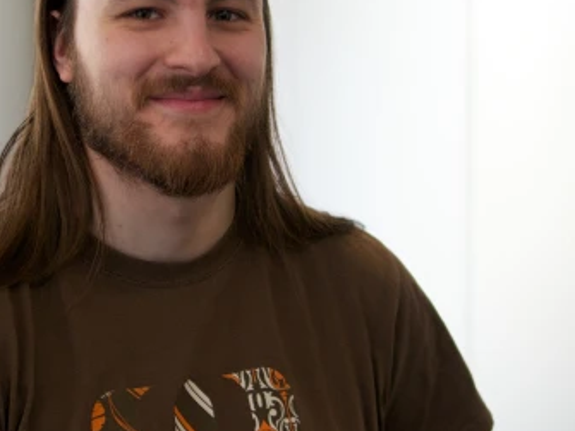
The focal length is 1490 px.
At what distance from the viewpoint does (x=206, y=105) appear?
1.44 m

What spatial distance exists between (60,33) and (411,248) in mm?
2037

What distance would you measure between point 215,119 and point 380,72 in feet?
7.18

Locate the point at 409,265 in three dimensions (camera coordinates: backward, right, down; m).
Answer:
(-3.48, 0.28, 0.12)

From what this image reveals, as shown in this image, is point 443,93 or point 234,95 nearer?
point 234,95

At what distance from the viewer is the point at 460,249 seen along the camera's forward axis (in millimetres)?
3328

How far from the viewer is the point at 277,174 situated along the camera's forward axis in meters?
1.64

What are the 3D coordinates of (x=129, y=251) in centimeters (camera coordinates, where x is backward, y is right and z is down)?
(-147, -16, 4)

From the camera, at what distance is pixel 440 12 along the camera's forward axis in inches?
132

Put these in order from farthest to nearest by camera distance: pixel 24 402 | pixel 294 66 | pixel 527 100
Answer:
1. pixel 294 66
2. pixel 527 100
3. pixel 24 402

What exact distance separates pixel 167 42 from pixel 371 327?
1.23ft

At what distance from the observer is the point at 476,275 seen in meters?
3.27

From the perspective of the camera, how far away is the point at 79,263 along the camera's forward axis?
4.76 ft

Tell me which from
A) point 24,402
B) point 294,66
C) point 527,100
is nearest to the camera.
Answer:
point 24,402

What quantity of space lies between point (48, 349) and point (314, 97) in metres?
2.53

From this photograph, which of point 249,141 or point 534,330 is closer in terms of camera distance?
point 249,141

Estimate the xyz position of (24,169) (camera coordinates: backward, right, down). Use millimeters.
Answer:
(-1529, -271, -48)

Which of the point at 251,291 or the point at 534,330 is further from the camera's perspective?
the point at 534,330

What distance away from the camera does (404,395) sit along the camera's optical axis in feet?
5.18

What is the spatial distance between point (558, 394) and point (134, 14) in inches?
71.6

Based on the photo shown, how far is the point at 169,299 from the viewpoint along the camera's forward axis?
1.46 m

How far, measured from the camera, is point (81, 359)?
1389 millimetres

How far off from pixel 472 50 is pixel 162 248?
190 cm
